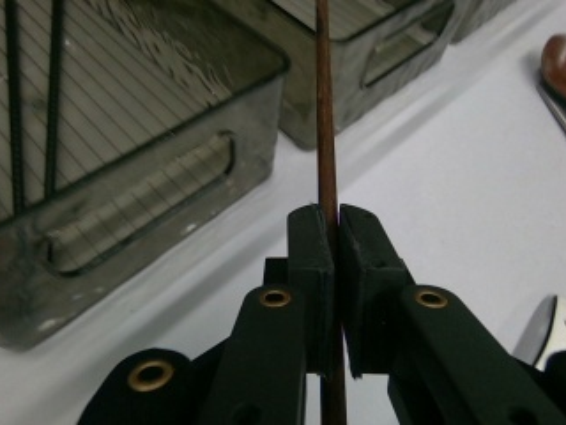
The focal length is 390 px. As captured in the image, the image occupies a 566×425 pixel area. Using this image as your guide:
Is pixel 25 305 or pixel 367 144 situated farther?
pixel 367 144

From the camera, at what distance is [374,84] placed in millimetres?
226

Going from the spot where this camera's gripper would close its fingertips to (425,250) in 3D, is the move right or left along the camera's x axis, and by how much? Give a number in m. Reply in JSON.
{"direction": "right", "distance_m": 0.065}

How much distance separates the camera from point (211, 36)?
191 millimetres

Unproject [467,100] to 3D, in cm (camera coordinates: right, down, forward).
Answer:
(13.3, -8.1, 27.1)

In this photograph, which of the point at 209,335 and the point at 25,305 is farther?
the point at 209,335

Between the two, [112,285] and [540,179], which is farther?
[540,179]

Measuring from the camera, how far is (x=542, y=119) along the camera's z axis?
0.268m

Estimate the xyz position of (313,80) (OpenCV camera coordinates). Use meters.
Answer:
(0.015, -0.065, 0.188)

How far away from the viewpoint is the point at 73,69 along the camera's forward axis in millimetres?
250

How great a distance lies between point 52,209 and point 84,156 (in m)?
0.113

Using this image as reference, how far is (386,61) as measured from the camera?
0.282 meters

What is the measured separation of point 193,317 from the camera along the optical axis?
181mm

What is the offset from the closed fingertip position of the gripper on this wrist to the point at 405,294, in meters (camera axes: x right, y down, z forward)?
(0.010, 0.008, -0.041)

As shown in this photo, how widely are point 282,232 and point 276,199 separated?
0.069 ft

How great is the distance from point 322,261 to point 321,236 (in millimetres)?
11

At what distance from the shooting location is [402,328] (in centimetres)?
7.0

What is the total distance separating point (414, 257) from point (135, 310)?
0.144m

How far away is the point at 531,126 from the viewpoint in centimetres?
26.4

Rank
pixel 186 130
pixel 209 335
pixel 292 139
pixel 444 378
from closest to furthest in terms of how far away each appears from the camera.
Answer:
pixel 444 378 < pixel 186 130 < pixel 209 335 < pixel 292 139

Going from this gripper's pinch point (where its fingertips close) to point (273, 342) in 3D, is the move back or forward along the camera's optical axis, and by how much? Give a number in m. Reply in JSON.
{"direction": "back", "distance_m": 0.053}

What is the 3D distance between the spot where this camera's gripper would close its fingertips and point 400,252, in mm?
107

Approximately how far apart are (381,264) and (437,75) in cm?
25.2

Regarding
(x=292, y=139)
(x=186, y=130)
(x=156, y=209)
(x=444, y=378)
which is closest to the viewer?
(x=444, y=378)

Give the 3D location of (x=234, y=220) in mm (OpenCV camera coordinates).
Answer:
(-26, 4, 208)

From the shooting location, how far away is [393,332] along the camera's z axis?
0.075 metres
